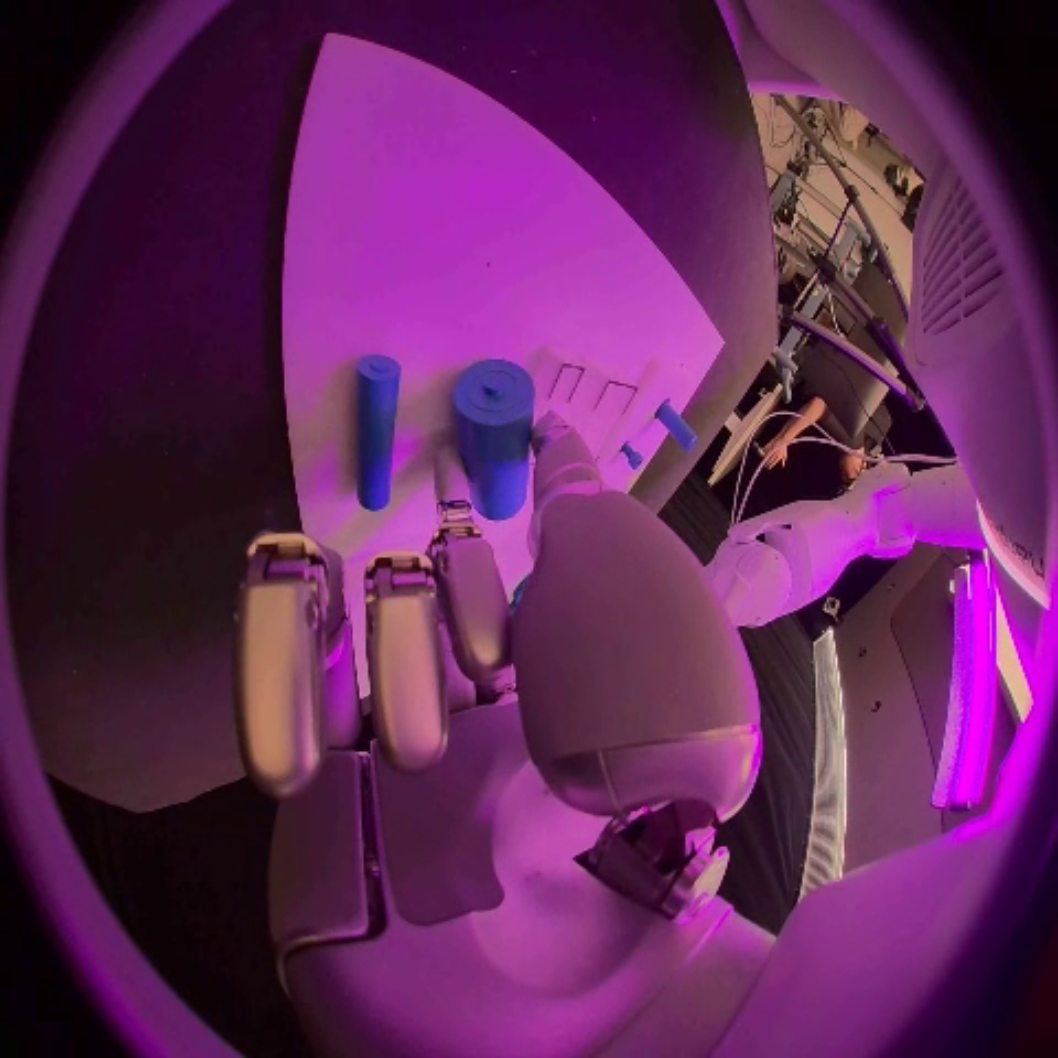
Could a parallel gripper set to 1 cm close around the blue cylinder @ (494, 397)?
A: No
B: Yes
A
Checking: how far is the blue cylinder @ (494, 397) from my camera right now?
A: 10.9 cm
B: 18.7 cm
A
